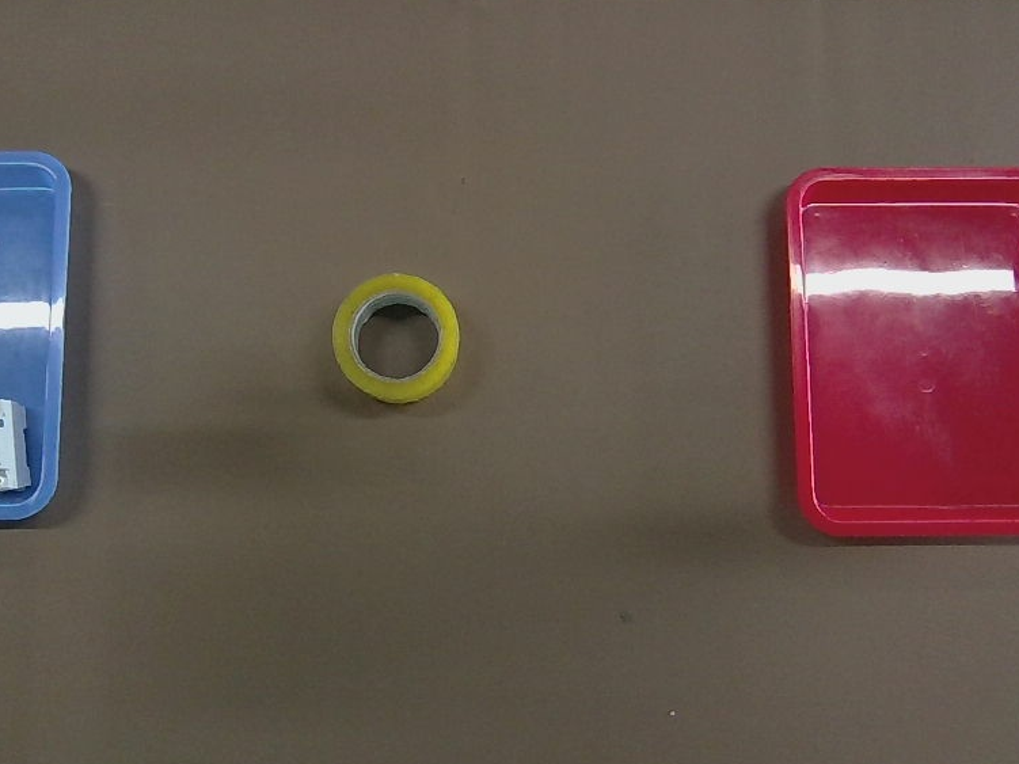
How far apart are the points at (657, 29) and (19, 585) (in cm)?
78.6
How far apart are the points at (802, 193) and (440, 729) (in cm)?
58.2
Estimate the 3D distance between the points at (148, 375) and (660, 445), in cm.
47.4
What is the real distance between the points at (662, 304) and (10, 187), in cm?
62.0
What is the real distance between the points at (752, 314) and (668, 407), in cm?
11.9
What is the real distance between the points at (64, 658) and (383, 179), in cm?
52.0
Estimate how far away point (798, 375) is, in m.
0.83
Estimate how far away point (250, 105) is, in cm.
88.7
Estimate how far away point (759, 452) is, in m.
0.85
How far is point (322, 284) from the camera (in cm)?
87.1
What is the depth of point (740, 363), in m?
0.85
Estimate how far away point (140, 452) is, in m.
0.85
